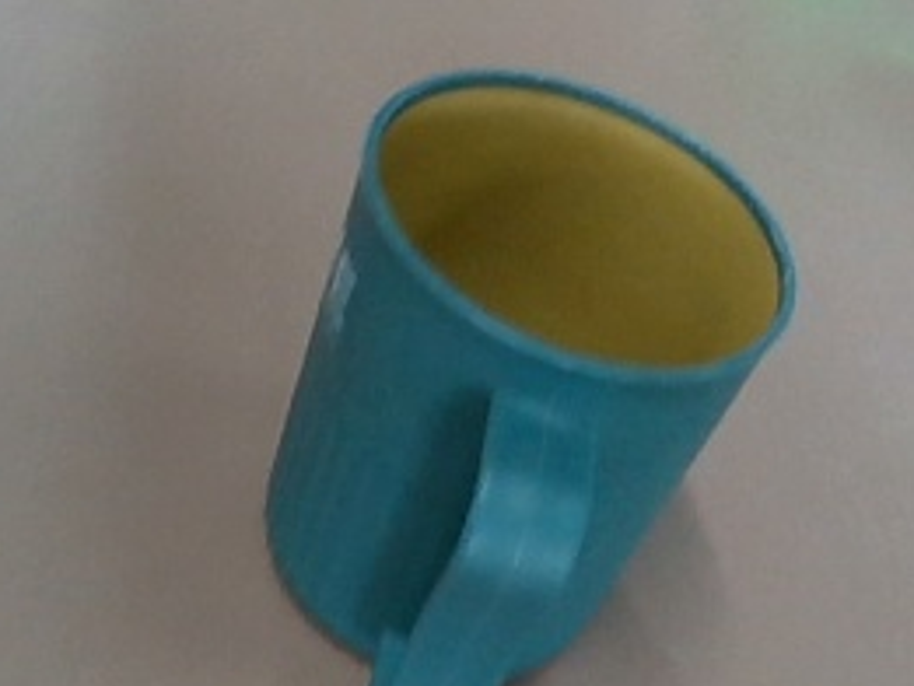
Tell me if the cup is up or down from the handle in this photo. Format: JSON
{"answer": "up"}
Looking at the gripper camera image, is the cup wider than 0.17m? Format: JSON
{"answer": false}
